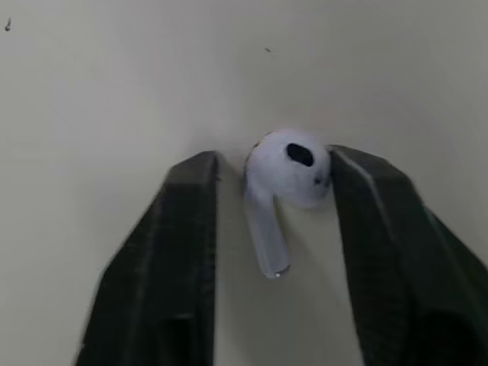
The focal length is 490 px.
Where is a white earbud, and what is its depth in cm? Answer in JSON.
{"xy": [287, 167], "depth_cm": 9.6}
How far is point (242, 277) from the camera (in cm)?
10.1
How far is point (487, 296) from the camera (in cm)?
6.4
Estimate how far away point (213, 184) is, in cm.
8.2
